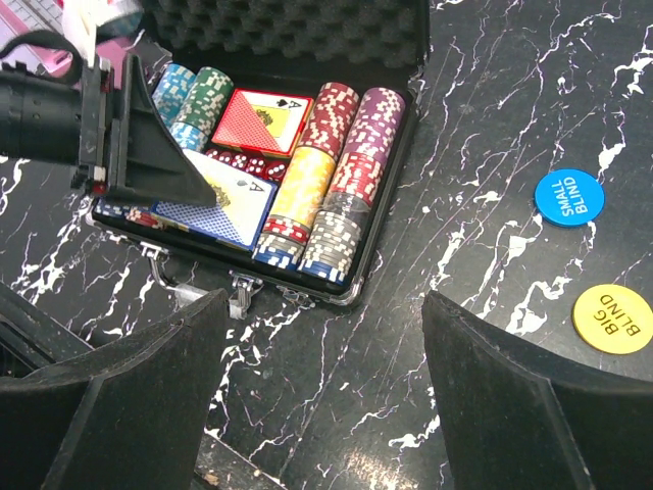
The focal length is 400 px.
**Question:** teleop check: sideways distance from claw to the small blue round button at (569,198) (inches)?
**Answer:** 7.8 inches right

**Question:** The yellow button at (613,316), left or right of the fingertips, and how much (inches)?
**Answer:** 8.2 inches right

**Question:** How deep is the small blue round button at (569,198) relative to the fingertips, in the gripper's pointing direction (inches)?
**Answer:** about 6.2 inches

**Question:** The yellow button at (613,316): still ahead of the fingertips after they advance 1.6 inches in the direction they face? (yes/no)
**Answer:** yes

